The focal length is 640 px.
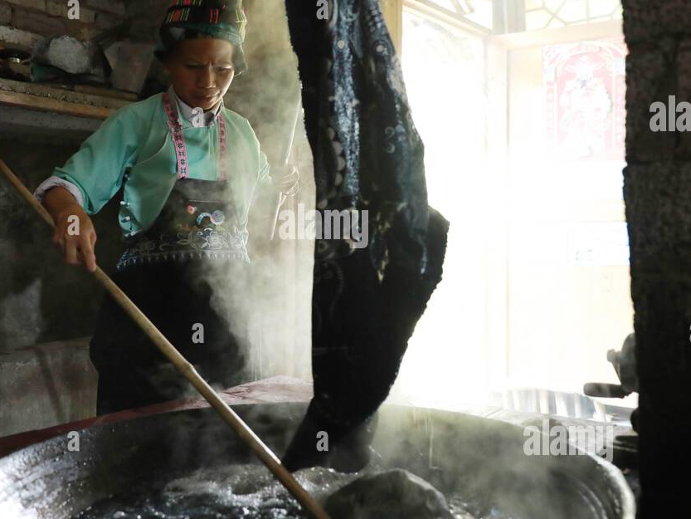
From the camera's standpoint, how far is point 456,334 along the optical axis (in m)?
9.42

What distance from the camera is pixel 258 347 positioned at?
5164 mm

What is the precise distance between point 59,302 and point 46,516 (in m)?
3.70

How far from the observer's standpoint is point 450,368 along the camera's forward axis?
9.39 metres

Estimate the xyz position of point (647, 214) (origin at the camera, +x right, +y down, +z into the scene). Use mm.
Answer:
(698, -103, 1512)

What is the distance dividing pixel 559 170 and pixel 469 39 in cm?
228

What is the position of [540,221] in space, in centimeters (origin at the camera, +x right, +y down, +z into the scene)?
(285, -56, 950)

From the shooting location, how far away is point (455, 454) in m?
2.14

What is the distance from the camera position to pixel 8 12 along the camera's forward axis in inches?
193

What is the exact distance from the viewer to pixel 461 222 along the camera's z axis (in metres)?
9.55

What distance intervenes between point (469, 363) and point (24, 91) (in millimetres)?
7212

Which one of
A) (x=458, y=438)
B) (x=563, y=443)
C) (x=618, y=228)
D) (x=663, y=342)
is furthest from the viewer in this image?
(x=618, y=228)

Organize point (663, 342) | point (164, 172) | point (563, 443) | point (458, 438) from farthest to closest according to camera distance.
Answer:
point (164, 172)
point (458, 438)
point (563, 443)
point (663, 342)

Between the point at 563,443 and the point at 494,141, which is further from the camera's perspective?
the point at 494,141

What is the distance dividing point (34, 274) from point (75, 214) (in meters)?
2.69

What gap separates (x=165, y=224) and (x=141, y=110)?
2.10ft

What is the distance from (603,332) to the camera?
8988 millimetres

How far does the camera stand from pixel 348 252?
1842 millimetres

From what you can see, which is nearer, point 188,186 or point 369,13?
point 369,13

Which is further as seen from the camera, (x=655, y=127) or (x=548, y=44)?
(x=548, y=44)

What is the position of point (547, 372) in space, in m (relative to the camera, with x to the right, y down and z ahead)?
(2.92, 1.64, 9.41)

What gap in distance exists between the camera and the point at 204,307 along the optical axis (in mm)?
3781

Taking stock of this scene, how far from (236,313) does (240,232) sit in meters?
0.55
